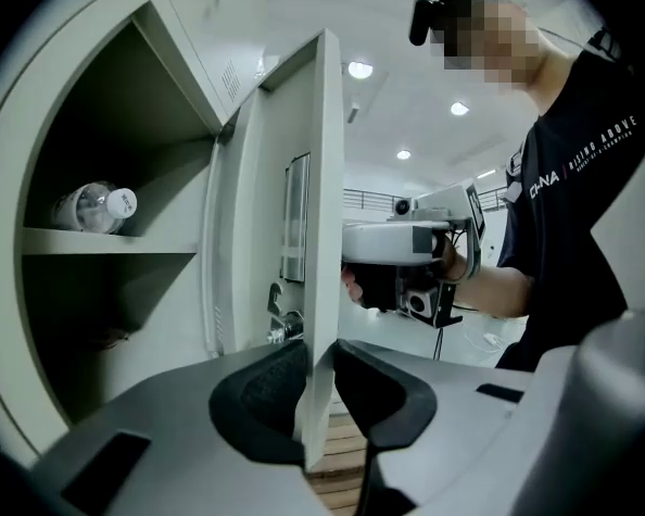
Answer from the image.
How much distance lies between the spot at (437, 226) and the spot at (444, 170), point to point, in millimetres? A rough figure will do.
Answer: about 6800 mm
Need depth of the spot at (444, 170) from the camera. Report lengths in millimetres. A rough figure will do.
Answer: about 4558 mm
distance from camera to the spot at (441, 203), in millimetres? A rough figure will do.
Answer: about 139 mm
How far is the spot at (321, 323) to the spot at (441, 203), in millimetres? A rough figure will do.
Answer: about 158 mm
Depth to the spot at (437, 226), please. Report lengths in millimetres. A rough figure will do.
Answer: about 107 mm
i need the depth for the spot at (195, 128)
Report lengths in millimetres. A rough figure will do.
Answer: about 201 mm
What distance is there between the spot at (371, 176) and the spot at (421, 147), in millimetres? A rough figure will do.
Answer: about 2318 mm
